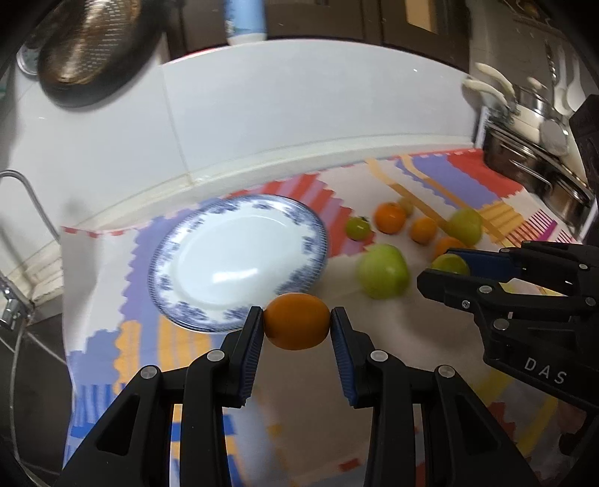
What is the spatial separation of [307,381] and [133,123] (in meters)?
0.384

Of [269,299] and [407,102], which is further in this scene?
[407,102]

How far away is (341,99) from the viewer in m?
0.316

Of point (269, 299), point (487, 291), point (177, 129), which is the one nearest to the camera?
point (487, 291)

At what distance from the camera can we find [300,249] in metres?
0.252

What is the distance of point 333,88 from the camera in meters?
0.300

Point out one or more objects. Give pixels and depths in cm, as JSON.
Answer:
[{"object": "blue-rimmed plate", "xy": [240, 259], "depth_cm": 25.7}, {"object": "patterned cloth", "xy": [324, 412], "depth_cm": 14.0}, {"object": "small green fruit", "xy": [449, 264], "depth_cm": 12.6}]

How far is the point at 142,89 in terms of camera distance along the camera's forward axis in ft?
0.663

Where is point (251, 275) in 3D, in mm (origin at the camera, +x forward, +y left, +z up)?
(237, 48, -22)

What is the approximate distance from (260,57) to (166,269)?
31.5cm

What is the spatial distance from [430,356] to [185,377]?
0.603ft

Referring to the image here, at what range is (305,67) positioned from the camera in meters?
0.263

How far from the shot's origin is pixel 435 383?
0.201 feet

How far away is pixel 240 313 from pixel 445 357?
0.188 meters

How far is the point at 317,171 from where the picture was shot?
0.380 m

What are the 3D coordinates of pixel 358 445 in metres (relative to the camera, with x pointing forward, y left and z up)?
(0.117, -0.044, -0.136)

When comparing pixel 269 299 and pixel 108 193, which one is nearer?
pixel 269 299

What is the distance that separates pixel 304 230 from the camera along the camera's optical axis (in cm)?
27.1
